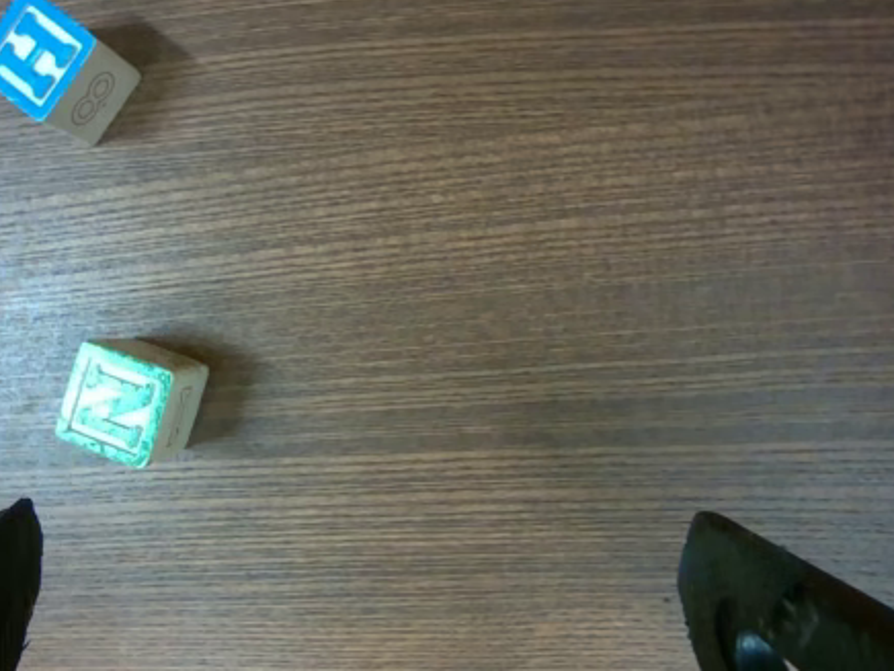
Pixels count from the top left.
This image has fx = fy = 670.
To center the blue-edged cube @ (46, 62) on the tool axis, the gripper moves 0.092 meters to the left and 0.054 meters up.
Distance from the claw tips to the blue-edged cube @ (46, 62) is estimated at 0.168 meters.
